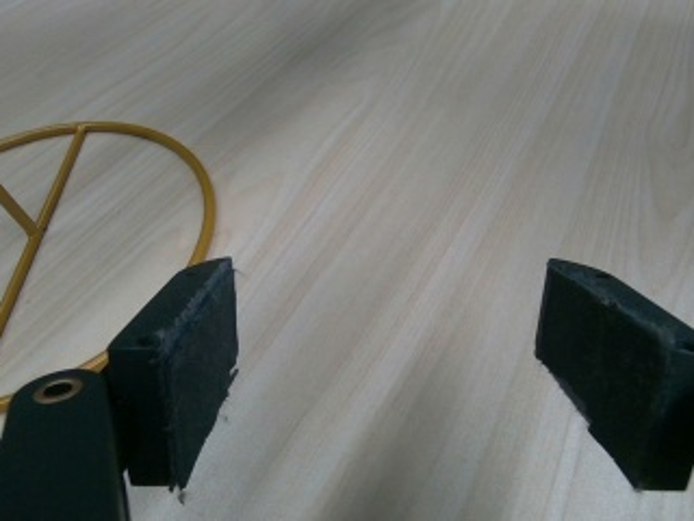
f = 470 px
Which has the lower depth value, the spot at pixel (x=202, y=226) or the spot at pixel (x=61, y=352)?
spot at pixel (x=61, y=352)
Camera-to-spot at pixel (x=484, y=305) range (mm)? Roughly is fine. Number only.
185
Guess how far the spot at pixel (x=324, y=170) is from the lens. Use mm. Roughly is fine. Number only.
232
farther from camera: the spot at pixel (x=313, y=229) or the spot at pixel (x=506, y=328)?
spot at pixel (x=313, y=229)
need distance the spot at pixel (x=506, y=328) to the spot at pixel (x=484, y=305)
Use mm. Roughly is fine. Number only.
12
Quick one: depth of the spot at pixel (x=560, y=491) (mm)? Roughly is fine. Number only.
145
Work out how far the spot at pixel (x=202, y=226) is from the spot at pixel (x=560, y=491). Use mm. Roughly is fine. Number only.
169
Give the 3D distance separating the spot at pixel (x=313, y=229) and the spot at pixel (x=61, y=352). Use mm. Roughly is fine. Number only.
110
